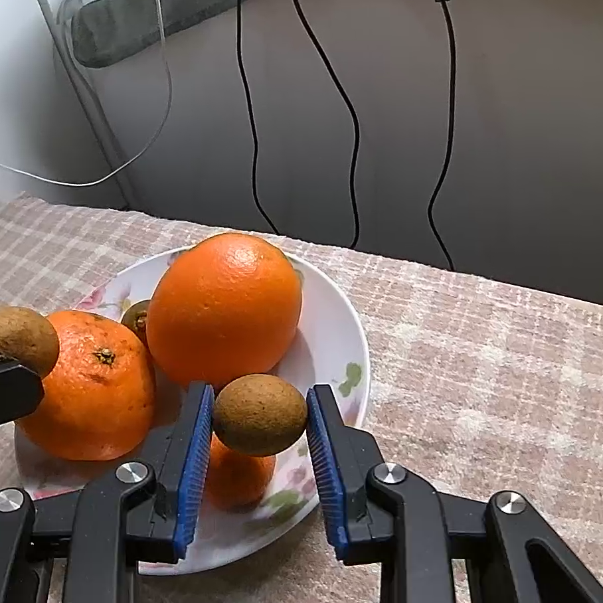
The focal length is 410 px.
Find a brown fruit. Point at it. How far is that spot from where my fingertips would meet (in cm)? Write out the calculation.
Where the fingertips would meet: at (258, 405), depth ≈ 12.9 cm
Brown fruit: at (258, 416), depth ≈ 10.7 cm
Forward = object depth − fingertip depth = 10.7 − 12.9 = -2.2 cm
Right of the fingertips ≈ 0.0 cm
Down from the fingertips ≈ -0.3 cm
Straight-line distance = √(forward² + right² + down²) = √((-2.2)² + 0.0² + (-0.3)²) = 2.2 cm
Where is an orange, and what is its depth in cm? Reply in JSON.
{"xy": [95, 410], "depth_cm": 15.3}
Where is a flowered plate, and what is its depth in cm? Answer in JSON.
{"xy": [327, 350], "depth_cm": 18.0}
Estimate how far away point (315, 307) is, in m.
0.196
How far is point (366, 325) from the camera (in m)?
0.215
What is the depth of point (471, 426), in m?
0.160
